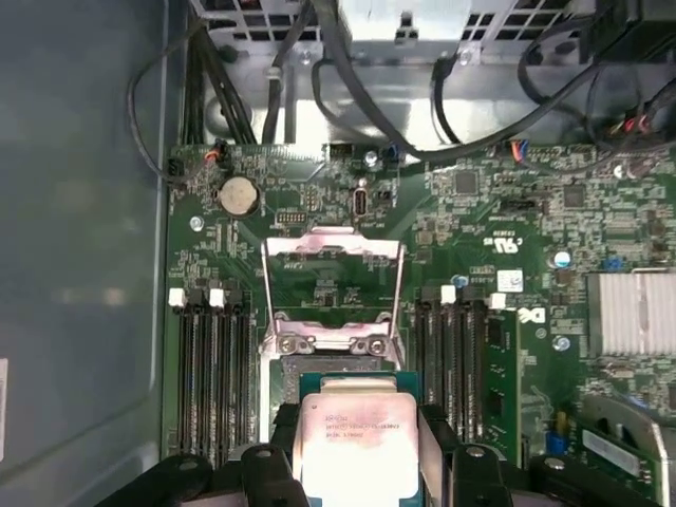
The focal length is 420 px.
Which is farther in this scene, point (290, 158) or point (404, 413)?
point (290, 158)

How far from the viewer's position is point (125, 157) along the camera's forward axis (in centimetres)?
18.7

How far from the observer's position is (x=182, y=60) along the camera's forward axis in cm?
24.4

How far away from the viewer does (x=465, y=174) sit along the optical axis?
227 millimetres

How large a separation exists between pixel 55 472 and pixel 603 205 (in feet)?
0.902

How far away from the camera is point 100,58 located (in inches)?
6.49

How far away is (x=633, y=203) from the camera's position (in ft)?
0.734

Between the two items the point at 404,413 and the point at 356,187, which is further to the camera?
the point at 356,187

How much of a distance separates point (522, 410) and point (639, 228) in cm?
11.6

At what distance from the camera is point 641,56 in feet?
0.581

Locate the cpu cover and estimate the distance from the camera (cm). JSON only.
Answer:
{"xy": [334, 239], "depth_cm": 22.5}

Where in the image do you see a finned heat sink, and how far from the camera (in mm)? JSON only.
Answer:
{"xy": [634, 311], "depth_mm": 210}

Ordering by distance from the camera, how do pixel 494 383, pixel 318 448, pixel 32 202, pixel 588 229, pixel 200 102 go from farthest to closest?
1. pixel 200 102
2. pixel 588 229
3. pixel 494 383
4. pixel 318 448
5. pixel 32 202

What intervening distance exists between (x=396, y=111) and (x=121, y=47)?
0.144 meters

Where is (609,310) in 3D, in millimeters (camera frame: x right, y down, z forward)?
(139, 26, 211)

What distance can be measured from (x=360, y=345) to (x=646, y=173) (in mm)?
181

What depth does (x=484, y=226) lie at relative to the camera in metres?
0.225

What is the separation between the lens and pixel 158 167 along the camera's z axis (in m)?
0.221

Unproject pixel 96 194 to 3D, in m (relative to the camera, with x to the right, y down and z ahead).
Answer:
(-0.094, -0.025, 0.164)
